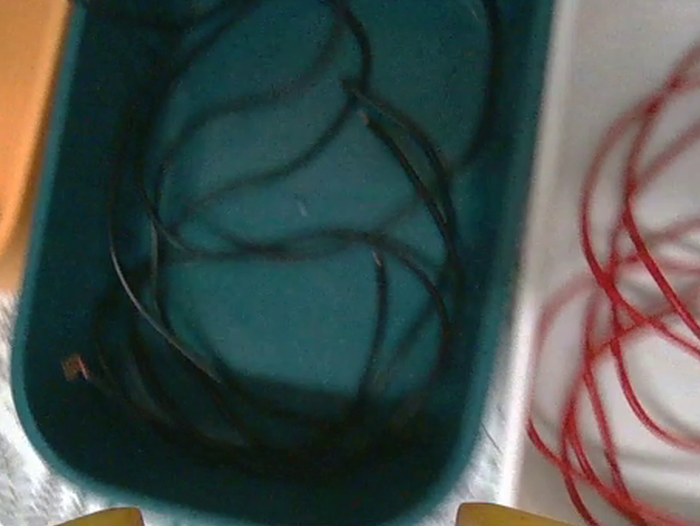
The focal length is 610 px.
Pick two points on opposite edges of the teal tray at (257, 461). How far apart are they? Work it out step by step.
Physical span ~ 16.2 cm
Edges: (43, 176), (516, 254)
Span in pixels = sqrt((516 - 43)**2 + (254 - 176)**2) = 479 px
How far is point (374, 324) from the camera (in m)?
0.25
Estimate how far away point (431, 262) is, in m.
0.25
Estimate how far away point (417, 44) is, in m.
0.25
